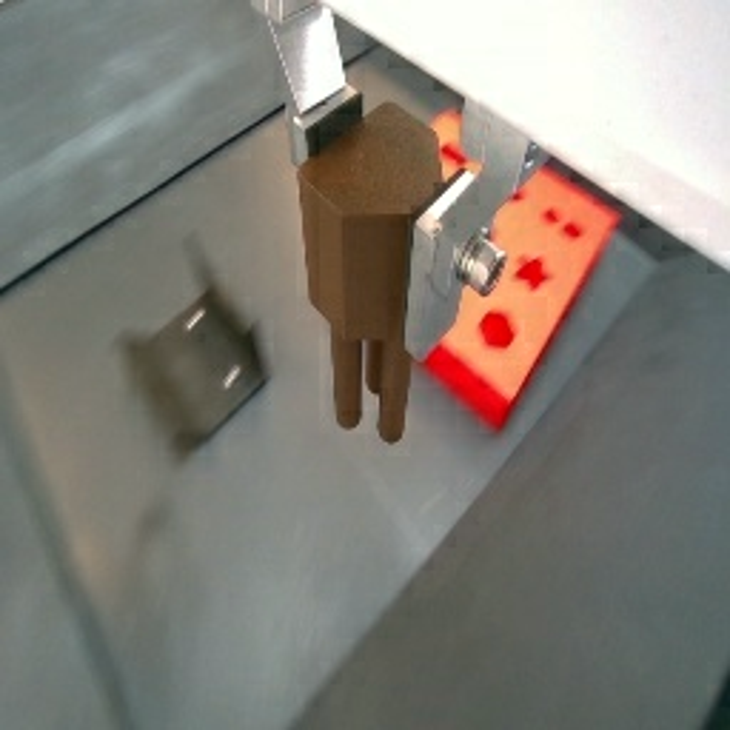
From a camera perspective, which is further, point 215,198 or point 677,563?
point 215,198

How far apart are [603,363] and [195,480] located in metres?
0.409

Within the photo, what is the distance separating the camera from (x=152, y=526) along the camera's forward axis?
1.346 feet

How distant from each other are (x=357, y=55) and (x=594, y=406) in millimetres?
552

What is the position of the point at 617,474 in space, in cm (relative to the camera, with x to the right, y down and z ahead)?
(19.3, 6.1, 32.7)

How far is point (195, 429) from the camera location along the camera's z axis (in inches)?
17.10

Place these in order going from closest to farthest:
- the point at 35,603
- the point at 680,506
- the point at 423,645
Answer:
the point at 680,506 < the point at 423,645 < the point at 35,603

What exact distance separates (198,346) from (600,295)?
0.453 m

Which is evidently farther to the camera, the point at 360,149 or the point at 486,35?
the point at 360,149

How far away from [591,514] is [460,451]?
5.36 inches

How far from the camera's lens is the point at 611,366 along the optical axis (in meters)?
0.428

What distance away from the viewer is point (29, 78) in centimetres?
52.5

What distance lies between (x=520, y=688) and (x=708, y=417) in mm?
203

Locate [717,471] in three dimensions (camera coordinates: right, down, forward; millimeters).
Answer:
(230, 51, 282)

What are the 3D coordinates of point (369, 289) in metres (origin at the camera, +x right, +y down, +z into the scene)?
(0.004, -0.017, 0.137)

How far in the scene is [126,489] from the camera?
42.5 cm

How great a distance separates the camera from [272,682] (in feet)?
1.165

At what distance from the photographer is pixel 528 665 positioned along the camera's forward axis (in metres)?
0.261

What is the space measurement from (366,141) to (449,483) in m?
0.325

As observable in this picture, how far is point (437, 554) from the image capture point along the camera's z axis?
14.95 inches

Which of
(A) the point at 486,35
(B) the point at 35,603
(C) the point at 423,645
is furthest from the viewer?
(B) the point at 35,603

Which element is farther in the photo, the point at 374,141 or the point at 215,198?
the point at 215,198

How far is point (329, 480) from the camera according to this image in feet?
1.391
